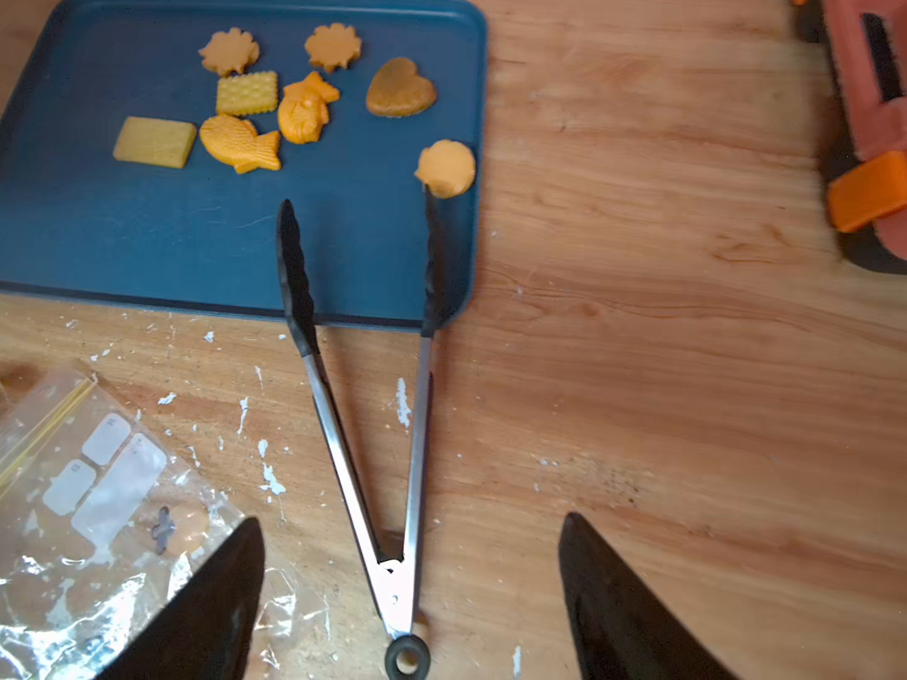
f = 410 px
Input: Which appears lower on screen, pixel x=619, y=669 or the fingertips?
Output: Pixel x=619, y=669 is lower in the image.
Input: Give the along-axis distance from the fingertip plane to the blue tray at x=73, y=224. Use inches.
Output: About 9.2 in along the axis.
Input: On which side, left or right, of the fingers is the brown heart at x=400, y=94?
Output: Left!
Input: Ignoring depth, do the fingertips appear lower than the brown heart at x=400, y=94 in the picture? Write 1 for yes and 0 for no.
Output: 1.
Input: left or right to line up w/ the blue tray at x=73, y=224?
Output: From what I can see, left.
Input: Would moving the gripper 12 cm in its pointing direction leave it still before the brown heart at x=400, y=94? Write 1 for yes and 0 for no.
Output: 1
